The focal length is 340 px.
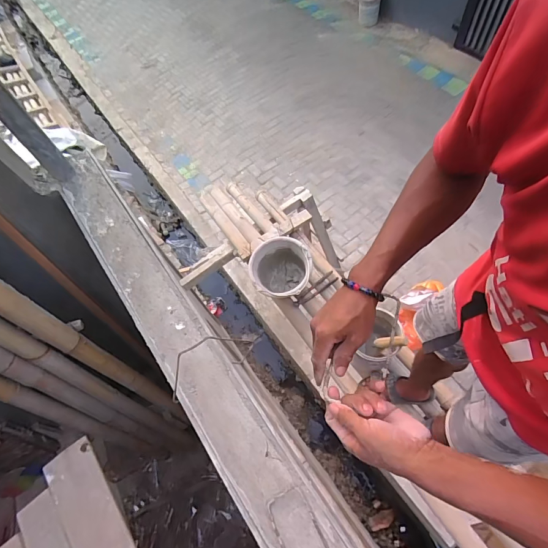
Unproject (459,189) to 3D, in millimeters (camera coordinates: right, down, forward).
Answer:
(229, -104, 417)

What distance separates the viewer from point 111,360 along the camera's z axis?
143.0 cm

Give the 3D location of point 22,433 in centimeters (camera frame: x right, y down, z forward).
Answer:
(-140.9, 89.2, 198.0)

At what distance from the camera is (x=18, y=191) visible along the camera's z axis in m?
1.06

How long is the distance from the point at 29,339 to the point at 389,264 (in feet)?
4.13

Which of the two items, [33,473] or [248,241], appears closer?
[248,241]

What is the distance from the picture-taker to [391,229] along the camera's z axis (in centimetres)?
44.2

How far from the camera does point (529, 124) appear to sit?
8.88 inches

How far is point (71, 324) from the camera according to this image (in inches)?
51.04

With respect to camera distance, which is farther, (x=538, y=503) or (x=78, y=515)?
(x=78, y=515)

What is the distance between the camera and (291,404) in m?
2.73

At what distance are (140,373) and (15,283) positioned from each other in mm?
617

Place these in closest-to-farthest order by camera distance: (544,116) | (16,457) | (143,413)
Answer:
(544,116)
(143,413)
(16,457)

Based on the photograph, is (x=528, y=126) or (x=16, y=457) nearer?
(x=528, y=126)

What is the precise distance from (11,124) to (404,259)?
1094 mm

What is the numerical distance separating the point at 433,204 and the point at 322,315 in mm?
196

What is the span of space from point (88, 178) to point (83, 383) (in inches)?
32.88

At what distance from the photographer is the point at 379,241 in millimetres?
447

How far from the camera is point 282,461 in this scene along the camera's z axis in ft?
2.43

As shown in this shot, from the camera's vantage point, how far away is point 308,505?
0.69m

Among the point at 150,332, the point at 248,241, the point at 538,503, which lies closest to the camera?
the point at 538,503

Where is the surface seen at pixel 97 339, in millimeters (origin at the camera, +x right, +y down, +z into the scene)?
(-705, 261, 1397)

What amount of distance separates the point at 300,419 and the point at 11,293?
7.146 ft
